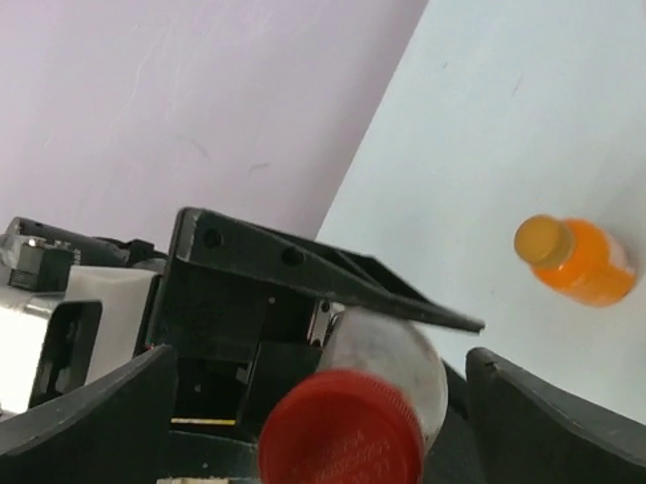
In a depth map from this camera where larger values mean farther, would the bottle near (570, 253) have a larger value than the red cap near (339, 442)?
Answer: Yes
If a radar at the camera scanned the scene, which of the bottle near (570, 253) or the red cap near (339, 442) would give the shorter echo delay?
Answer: The red cap
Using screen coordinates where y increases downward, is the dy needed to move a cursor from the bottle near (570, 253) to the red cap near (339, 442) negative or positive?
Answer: Positive
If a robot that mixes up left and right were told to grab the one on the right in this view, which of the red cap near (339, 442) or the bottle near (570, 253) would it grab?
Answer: The red cap
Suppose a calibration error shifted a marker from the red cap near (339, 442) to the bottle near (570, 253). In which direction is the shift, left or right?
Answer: Right
